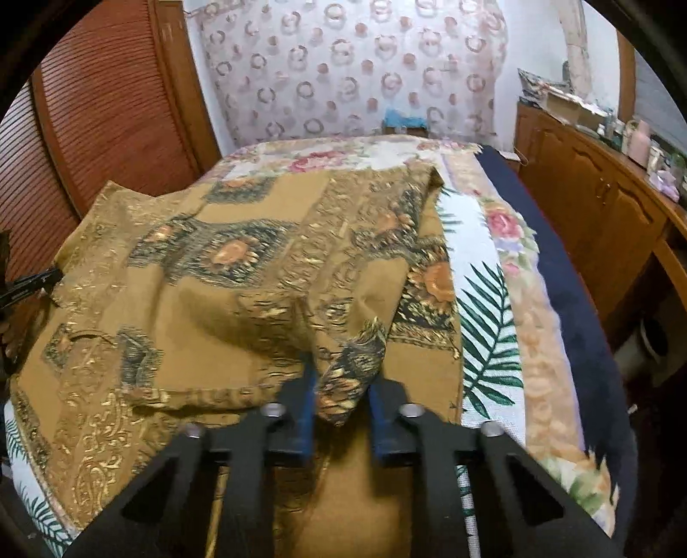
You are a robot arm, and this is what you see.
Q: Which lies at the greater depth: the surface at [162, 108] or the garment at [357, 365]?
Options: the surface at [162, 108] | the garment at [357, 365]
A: the surface at [162, 108]
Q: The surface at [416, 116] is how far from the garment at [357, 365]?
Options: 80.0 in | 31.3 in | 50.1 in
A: 80.0 in
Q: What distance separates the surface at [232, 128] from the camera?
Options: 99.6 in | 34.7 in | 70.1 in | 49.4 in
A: 70.1 in
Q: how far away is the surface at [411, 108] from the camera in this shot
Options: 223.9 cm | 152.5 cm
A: 152.5 cm
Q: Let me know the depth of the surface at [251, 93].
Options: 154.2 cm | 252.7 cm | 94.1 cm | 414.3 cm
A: 154.2 cm
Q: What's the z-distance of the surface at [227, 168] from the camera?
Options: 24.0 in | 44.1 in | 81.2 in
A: 44.1 in
